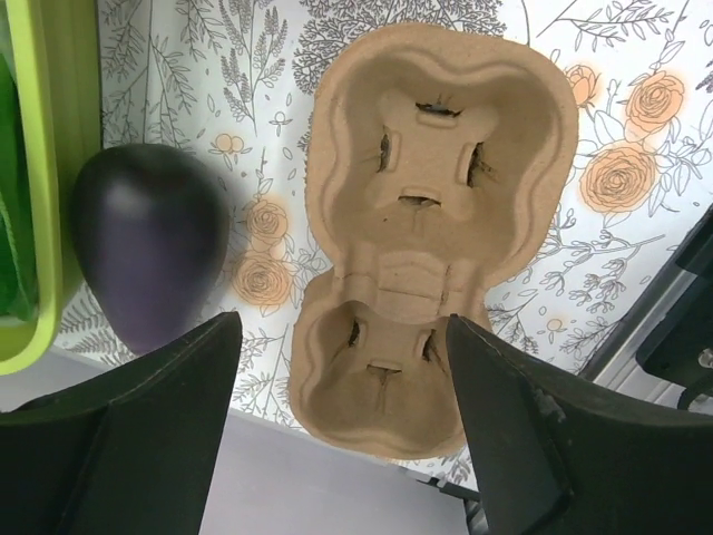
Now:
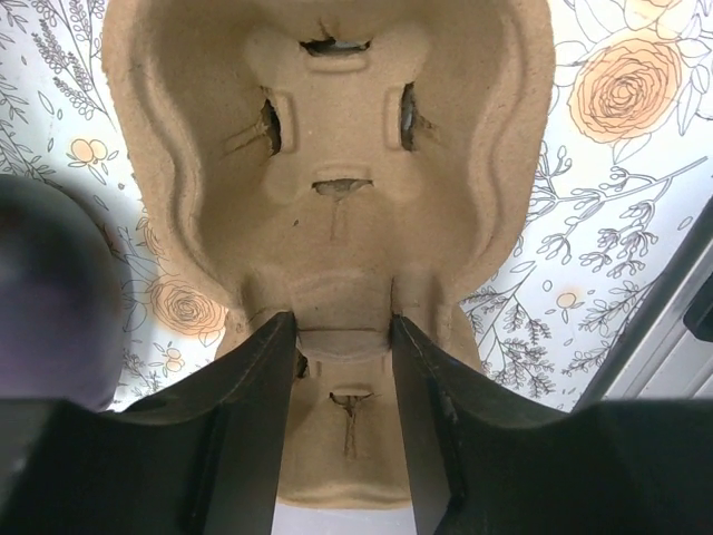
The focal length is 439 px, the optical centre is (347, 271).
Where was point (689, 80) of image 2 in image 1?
[658, 181]
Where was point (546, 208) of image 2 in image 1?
[552, 251]
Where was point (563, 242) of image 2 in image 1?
[559, 278]
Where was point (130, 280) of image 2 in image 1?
[227, 248]
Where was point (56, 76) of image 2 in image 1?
[226, 87]
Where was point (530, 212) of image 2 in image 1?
[541, 252]
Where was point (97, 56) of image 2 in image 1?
[263, 80]
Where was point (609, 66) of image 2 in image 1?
[610, 161]
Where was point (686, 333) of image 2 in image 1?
[637, 368]
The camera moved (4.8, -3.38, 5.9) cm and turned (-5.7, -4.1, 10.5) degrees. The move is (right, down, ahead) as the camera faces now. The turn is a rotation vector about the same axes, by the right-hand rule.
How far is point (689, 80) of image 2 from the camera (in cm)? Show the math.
Same point in image 1: (658, 181)
Lens distortion: small
With the camera's turn undone = (658, 181) rotated by (5.7, 4.1, -10.5) degrees = (691, 64)
Shift in y = 64 − 80 = -16 px
Pixels from centre = 64 − 271 = -207 px
Depth = (focal length × move down − pixels from centre × move ahead) ÷ shift = (439 × (-3.38) − (-207) × 5.9) ÷ (-16) = (-1483.82 − (-1221.3)) ÷ (-16) = -262.52 ÷ (-16) = 16.4 cm
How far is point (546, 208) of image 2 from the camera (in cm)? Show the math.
Same point in image 1: (552, 251)
Lens distortion: small
With the camera's turn undone = (552, 251) rotated by (5.7, 4.1, -10.5) degrees = (583, 163)
Shift in y = 163 − 208 = -45 px
Pixels from centre = 163 − 271 = -108 px
Depth = (focal length × move down − pixels from centre × move ahead) ÷ shift = (439 × (-3.38) − (-108) × 5.9) ÷ (-45) = (-1483.82 − (-637.2)) ÷ (-45) = -846.62 ÷ (-45) = 18.8 cm
